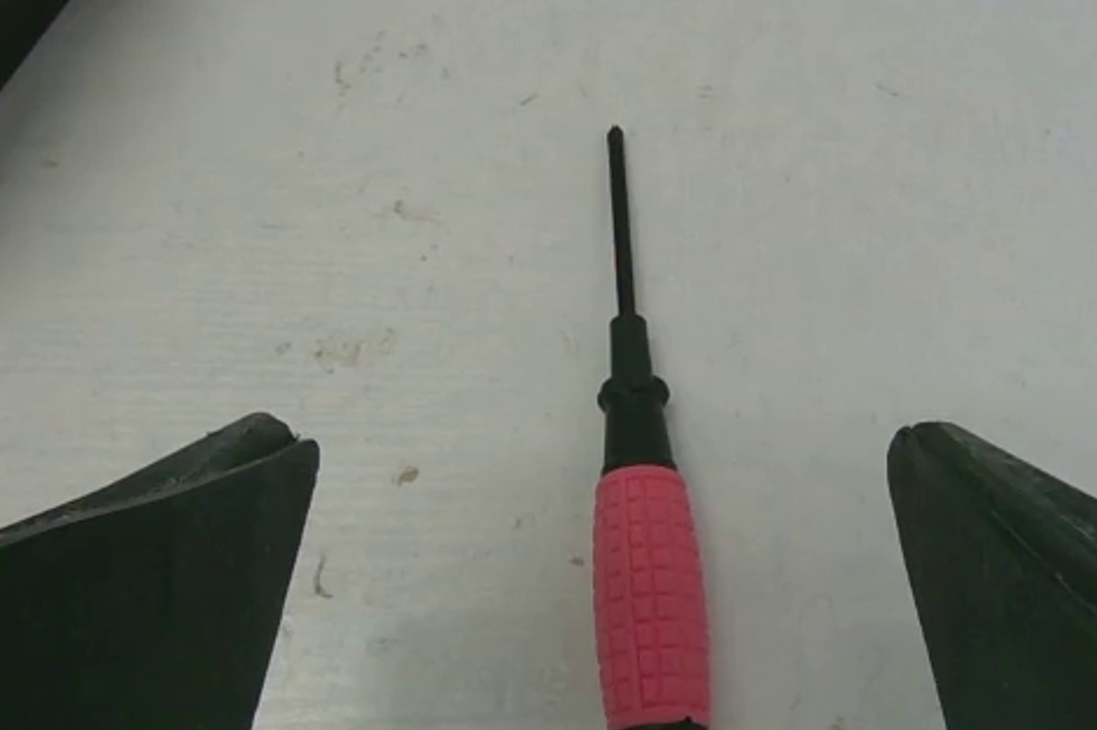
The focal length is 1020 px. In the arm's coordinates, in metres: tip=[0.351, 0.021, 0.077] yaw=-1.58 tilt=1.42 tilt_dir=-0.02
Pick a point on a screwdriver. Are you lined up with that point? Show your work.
Screwdriver: at (650, 595)
Going straight down, the gripper lands at: (577, 593)
Gap right in the image ≈ 0.014 m
Gap up in the image ≈ -0.006 m
Image right, in the arm's axes = (cos(yaw), sin(yaw)) = (cos(-1.58), sin(-1.58)) = (-0.009, -1.000)
Image up, in the arm's axes = (-sin(yaw), cos(yaw)) = (1.000, -0.009)
Move = gap right · image right + gap up · image up = 0.014 · (-0.009, -1.000) + (-0.006) · (1.000, -0.009) = (-0.006, -0.014) m
Target = tip + move = (0.351, 0.021) + (-0.006, -0.014) = (0.345, 0.007) m
Length of the move = √((-0.006)² + (-0.014)²) = 0.015 m
Lined up (within 0.02 m)? 0.015 < 0.02, so yes
